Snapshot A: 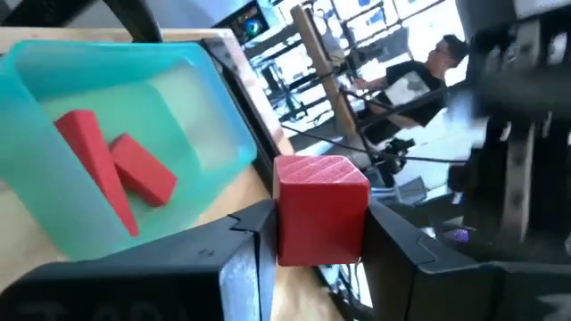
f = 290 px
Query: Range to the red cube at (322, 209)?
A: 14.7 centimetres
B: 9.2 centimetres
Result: B
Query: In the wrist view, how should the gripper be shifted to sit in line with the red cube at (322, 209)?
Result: Right by 0.1 centimetres, up by 1.0 centimetres.
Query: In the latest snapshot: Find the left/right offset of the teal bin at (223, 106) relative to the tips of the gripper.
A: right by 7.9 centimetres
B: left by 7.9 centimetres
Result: B
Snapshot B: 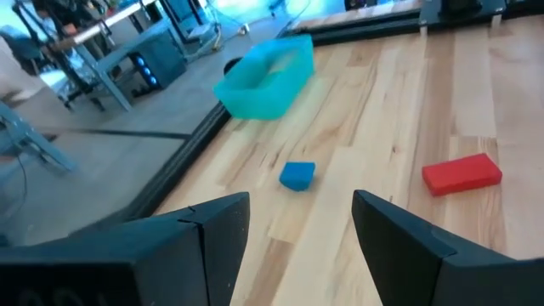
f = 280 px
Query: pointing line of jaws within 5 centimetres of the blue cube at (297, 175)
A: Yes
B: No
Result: B
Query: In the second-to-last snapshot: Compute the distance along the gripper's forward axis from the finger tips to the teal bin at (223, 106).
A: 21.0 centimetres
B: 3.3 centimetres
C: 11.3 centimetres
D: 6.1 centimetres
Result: A
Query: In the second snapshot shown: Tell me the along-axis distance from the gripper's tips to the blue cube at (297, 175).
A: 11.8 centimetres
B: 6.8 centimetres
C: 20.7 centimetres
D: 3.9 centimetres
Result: C
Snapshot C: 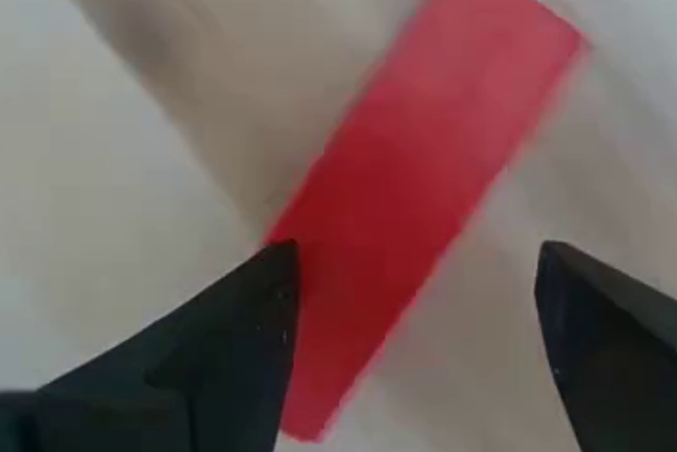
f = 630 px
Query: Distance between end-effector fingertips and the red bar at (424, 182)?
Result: 1.6 centimetres.
